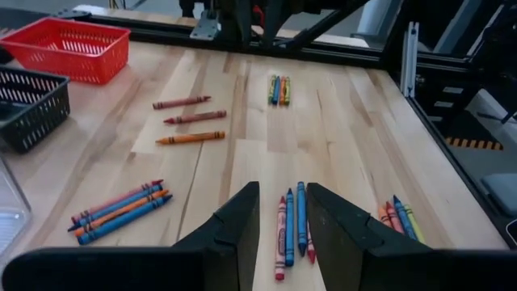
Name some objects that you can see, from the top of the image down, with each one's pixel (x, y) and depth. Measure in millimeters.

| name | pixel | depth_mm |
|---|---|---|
| red plastic basket | [81, 52] | 487 |
| orange crayon | [196, 99] | 421 |
| blue crayon | [275, 101] | 444 |
| black plastic basket | [33, 104] | 296 |
| orange crayon | [220, 114] | 401 |
| orange crayon | [202, 137] | 359 |
| blue crayon | [140, 195] | 279 |
| blue crayon | [399, 207] | 307 |
| pink crayon | [85, 213] | 257 |
| clear plastic container | [15, 213] | 256 |
| orange crayon | [97, 223] | 252 |
| blue crayon | [114, 224] | 253 |
| blue crayon | [289, 247] | 256 |
| pink crayon | [279, 268] | 241 |

